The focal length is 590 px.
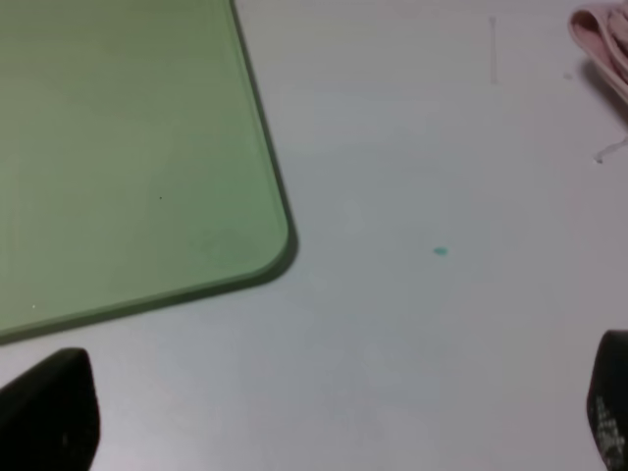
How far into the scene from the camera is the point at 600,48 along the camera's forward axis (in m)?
0.453

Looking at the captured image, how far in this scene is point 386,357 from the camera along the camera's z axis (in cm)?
37.2

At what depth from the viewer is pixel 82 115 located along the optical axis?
48.8 centimetres

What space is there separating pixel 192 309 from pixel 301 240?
88mm

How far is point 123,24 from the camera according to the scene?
1.792 ft

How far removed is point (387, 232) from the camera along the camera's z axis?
42.0cm

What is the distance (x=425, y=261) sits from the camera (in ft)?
1.334

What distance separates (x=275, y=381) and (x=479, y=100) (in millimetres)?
279

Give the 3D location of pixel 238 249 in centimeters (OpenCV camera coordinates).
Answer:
(-5.6, 0.7, 41.5)

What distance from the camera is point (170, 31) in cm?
53.9

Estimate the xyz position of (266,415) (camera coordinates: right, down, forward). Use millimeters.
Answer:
(-31, 105, 356)

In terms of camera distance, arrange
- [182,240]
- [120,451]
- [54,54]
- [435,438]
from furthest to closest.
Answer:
[54,54] → [182,240] → [435,438] → [120,451]

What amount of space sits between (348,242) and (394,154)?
87 millimetres

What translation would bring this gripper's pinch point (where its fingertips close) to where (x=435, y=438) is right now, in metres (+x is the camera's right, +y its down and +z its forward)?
(0.063, 0.084, 0.221)

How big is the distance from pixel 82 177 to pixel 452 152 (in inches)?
11.09

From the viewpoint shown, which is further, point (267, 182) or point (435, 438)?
point (267, 182)

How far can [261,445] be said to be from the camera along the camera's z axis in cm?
34.7

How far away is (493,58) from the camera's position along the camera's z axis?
0.508m

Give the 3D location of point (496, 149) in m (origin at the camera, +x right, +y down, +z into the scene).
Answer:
(0.135, -0.069, 0.455)

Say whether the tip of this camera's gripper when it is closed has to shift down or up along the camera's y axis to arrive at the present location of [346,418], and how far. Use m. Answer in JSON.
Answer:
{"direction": "down", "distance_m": 0.076}

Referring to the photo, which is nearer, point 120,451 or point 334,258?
point 120,451

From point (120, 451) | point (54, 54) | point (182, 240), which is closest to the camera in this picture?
point (120, 451)

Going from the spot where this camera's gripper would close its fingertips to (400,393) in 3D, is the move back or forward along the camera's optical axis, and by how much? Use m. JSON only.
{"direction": "forward", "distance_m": 0.235}

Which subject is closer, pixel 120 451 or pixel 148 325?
pixel 120 451

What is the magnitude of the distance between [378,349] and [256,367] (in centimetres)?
7.7

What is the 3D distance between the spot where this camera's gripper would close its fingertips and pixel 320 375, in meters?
0.249

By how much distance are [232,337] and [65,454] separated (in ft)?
0.990
